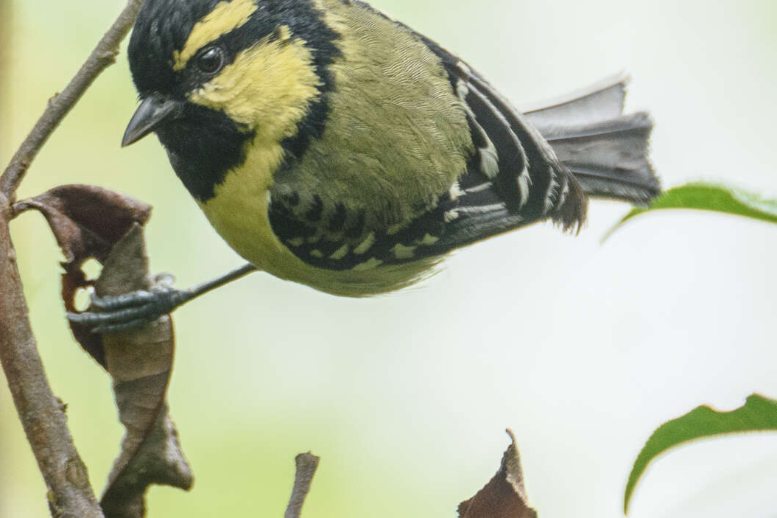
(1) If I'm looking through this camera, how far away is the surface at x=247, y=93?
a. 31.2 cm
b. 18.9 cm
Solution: a
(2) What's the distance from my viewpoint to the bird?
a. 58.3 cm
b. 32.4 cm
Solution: b
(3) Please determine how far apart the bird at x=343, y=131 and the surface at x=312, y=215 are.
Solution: 1.8 cm.
